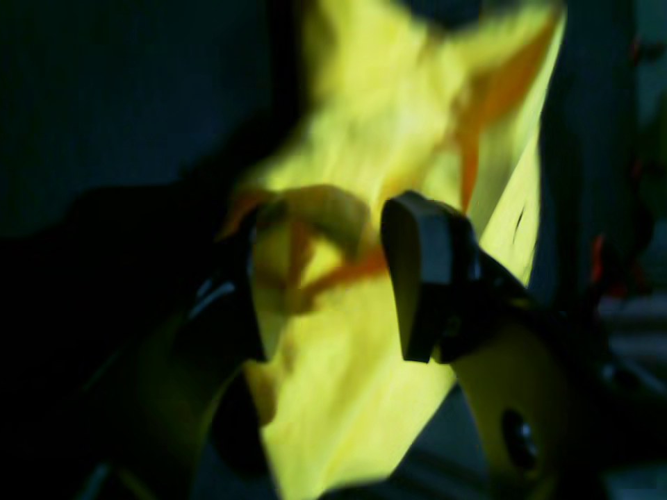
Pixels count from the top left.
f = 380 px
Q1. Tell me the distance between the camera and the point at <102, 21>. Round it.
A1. 5 inches.

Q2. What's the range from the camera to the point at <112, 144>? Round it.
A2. 5 inches.

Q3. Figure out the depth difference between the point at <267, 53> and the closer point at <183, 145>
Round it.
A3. 1 inch.

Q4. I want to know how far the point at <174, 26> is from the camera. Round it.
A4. 6 inches.

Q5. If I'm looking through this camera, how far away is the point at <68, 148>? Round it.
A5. 5 inches.

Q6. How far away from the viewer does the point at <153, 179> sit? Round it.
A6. 5 inches.

